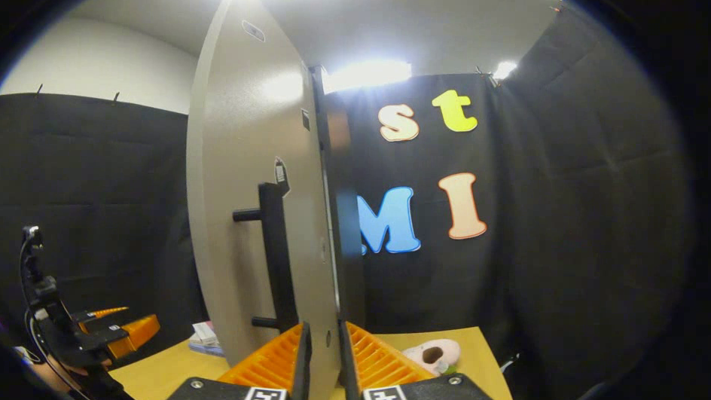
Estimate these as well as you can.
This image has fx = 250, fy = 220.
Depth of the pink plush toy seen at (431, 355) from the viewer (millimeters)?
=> 503 millimeters
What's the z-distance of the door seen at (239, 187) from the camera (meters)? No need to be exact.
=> 0.17 meters
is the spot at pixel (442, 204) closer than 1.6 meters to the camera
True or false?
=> true
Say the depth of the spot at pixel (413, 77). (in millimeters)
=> 1135 millimeters
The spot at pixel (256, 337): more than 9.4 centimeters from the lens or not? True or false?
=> true
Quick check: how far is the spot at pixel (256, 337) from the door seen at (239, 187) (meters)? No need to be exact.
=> 0.13 meters
